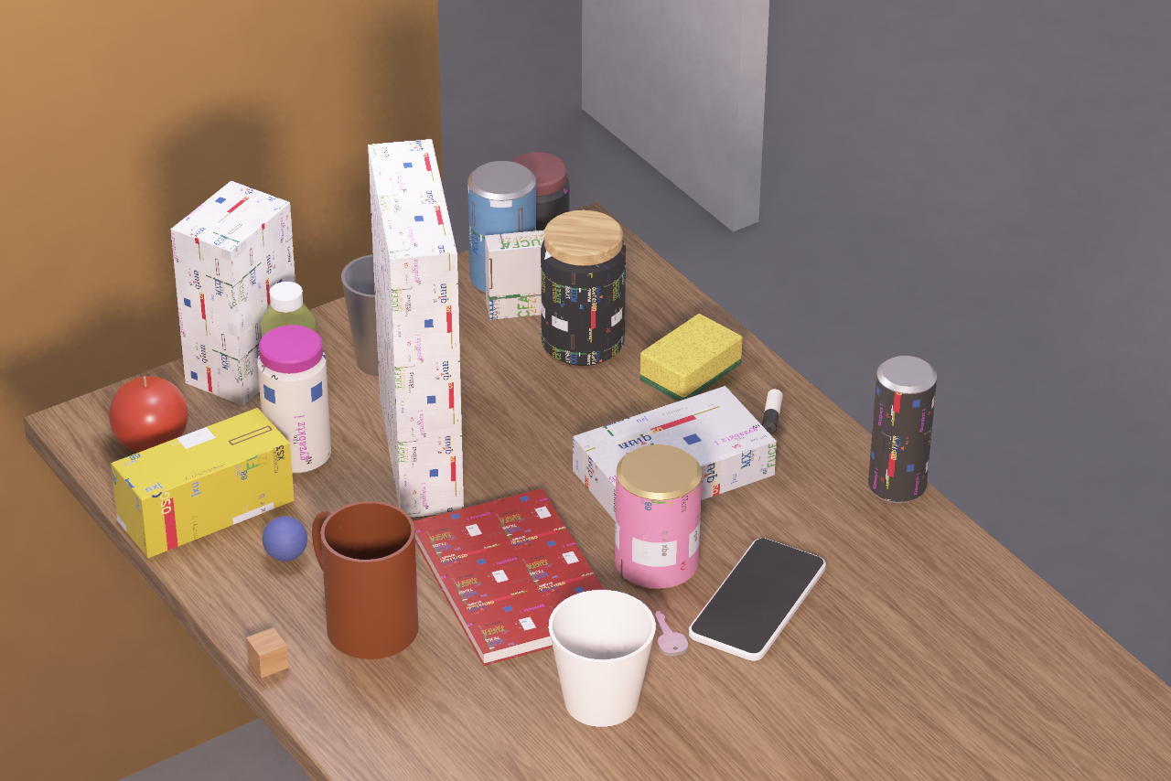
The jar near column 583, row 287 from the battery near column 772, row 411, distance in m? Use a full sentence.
The estimated distance from the battery near column 772, row 411 to the jar near column 583, row 287 is 0.2 meters.
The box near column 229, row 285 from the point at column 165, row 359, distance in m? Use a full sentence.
The estimated distance from the point at column 165, row 359 to the box near column 229, row 285 is 0.6 meters.
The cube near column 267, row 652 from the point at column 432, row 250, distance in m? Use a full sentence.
The estimated distance from the point at column 432, row 250 to the cube near column 267, row 652 is 0.4 meters.
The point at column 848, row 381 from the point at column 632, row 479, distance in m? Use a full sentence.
The estimated distance from the point at column 632, row 479 to the point at column 848, row 381 is 1.7 meters.
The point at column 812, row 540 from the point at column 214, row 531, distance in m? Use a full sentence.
The estimated distance from the point at column 214, row 531 to the point at column 812, row 540 is 0.5 meters.
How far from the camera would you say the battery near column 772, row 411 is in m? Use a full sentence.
In this image, the depth of the battery near column 772, row 411 is roughly 2.9 meters.
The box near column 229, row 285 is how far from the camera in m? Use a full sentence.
The depth of the box near column 229, row 285 is 2.8 meters.
